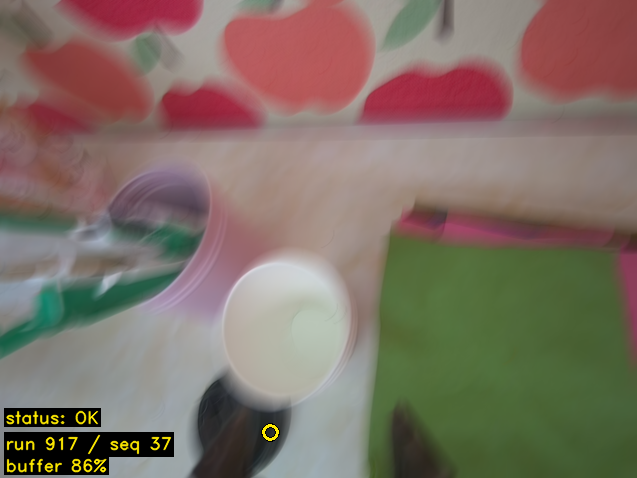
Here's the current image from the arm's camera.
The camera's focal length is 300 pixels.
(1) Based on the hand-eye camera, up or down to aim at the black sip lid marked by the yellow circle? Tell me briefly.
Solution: Down, in the image.
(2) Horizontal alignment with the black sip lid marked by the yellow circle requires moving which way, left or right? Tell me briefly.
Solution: Left, no doubt.
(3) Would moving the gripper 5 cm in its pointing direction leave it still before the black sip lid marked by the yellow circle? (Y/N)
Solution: Y.
